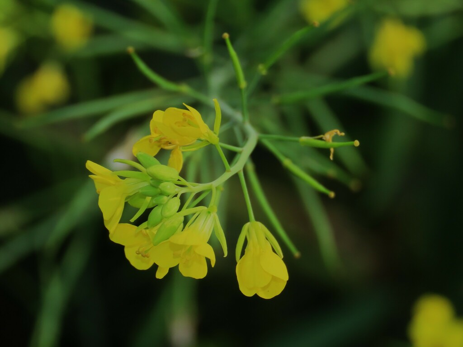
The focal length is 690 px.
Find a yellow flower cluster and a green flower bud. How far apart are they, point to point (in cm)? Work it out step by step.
Yellow flower cluster: at (171, 218), depth ≈ 10.3 cm
Green flower bud: at (162, 173), depth ≈ 10.2 cm
Gap across the image ≈ 0.7 cm
Depth gap = 10.3 - 10.2 = 0.1 cm
Straight-line distance = √(gap across the image² + depth gap²) = √(0.7² + 0.1²) = 0.7 cm
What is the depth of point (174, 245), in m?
0.102
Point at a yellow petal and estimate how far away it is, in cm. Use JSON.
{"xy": [252, 271], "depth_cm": 10.5}
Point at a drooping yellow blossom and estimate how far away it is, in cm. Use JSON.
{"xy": [174, 133], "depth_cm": 10.3}
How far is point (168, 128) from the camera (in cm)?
10.2
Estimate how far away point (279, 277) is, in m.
0.103
